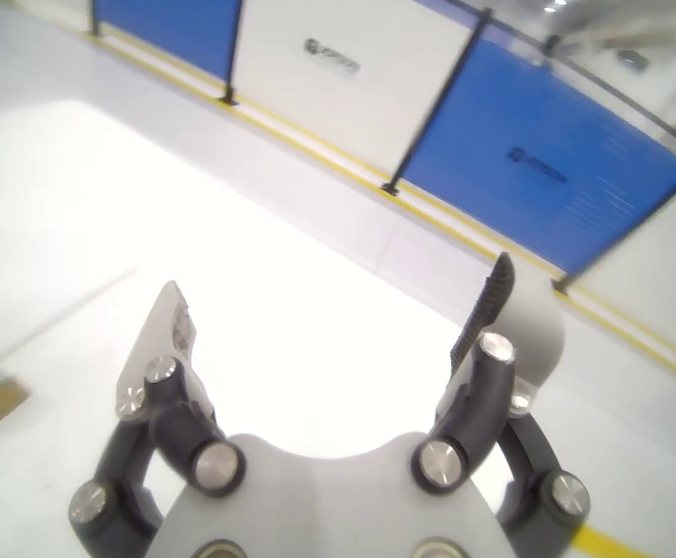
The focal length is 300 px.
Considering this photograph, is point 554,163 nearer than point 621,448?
No

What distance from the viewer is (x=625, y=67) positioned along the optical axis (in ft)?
4.703

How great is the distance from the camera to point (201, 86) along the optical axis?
2268 mm

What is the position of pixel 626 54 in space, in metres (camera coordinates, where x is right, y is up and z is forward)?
(1.576, 1.218, 1.405)

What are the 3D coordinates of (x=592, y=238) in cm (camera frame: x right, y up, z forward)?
(170.8, 26.6, 190.3)

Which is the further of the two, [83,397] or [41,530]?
[83,397]

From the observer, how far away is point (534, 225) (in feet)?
6.562

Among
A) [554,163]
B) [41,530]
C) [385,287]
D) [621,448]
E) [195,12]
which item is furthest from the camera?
[195,12]

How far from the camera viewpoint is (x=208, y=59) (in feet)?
7.195

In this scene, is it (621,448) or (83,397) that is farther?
(621,448)

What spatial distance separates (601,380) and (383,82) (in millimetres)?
2197

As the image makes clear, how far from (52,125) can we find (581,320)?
2.599 meters

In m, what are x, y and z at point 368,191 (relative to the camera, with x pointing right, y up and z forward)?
(0.204, 0.606, 2.022)

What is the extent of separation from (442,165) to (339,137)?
790mm

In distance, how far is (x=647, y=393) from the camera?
1.643m

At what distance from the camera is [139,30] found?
2.226 m

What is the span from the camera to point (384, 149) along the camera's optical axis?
2.090m

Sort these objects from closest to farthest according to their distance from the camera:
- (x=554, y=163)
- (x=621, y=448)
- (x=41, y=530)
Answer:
(x=41, y=530) < (x=621, y=448) < (x=554, y=163)

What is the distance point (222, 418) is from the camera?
29.5 centimetres

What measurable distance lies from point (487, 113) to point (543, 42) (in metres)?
0.445

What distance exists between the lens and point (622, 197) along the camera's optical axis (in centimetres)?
169.9

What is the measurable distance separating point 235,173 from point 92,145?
127.6 cm

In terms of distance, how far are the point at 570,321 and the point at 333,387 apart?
210.2 cm
